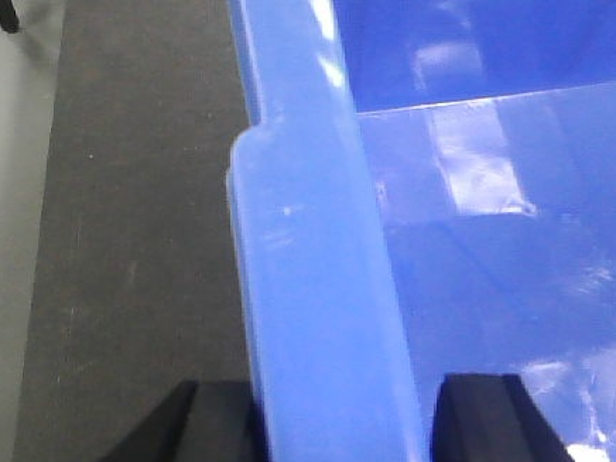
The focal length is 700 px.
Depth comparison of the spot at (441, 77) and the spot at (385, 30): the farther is the spot at (441, 77).
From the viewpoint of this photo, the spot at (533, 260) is 0.29m away.
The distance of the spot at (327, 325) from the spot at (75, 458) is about 0.38m.
